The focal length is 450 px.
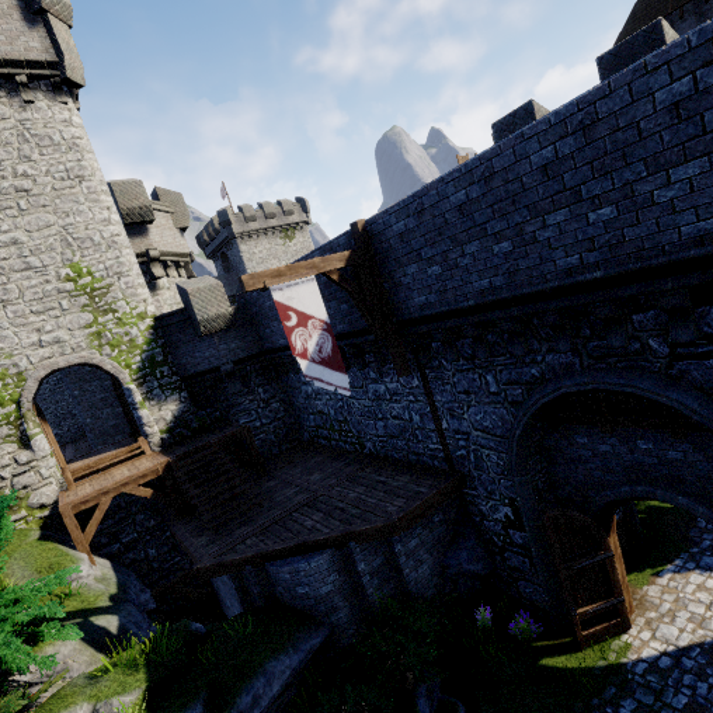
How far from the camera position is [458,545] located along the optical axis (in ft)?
38.8

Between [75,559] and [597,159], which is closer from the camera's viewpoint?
[597,159]

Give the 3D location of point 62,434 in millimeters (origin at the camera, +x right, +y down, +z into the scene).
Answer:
(-19608, 5323, 31835)

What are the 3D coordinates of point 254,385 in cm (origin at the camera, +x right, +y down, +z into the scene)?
(-421, 126, 1945)

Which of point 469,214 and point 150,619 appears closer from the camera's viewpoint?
point 469,214

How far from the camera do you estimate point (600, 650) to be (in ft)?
31.5

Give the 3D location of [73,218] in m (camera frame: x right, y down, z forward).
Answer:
(-10.14, -4.98, 17.29)

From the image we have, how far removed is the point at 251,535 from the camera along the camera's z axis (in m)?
12.4

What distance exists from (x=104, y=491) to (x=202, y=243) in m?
50.2

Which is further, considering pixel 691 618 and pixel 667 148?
pixel 691 618

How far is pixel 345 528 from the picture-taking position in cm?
1099

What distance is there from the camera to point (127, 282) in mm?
18008

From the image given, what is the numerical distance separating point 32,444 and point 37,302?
486cm

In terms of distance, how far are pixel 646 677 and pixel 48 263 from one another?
21124mm

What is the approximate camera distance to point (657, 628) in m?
9.74

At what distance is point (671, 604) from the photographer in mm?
10200

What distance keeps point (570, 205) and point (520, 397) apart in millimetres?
4194

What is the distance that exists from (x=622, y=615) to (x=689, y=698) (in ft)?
6.21

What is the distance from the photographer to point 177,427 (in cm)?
1834

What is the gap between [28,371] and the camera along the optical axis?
1627 centimetres

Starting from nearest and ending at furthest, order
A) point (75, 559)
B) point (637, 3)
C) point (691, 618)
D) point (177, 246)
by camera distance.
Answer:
point (691, 618)
point (75, 559)
point (177, 246)
point (637, 3)

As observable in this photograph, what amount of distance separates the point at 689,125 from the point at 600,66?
562 centimetres

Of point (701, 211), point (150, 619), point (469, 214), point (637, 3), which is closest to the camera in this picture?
point (701, 211)
